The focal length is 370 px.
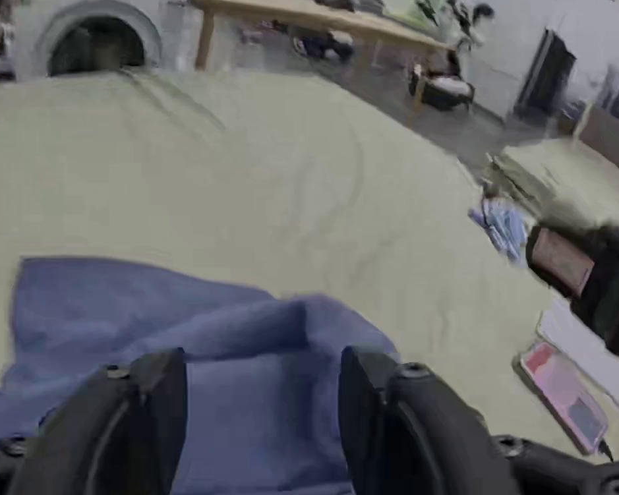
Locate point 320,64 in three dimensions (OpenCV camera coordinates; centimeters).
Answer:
(16.5, -201.6, 383.0)

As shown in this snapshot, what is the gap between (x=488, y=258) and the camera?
58.3 cm

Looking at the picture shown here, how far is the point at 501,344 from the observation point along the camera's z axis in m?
0.44

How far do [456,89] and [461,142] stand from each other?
72.1 cm

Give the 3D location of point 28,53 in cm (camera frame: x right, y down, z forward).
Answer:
(-86.1, -57.6, 82.0)

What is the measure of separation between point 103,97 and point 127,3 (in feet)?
1.91

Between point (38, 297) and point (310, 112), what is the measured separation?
2.335 ft

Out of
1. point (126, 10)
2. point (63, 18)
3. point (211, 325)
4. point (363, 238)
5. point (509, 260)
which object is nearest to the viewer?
point (211, 325)

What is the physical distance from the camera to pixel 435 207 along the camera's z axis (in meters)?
0.66

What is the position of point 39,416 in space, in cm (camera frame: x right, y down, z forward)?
(-18.8, 13.4, 21.1)

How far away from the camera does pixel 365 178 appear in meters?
0.65

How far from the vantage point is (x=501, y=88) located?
4060 millimetres

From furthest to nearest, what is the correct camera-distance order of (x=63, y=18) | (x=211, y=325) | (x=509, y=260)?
(x=63, y=18), (x=509, y=260), (x=211, y=325)

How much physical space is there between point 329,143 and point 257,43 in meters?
3.88

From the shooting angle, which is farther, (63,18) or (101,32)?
(101,32)

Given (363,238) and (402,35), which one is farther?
(402,35)

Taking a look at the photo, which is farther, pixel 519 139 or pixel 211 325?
pixel 519 139

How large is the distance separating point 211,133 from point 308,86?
502 millimetres

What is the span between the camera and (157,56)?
1.12 meters

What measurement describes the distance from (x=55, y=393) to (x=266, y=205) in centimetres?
35.3

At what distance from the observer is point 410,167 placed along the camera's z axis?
761 millimetres

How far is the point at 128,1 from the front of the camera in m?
0.91

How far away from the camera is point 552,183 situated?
1408 mm
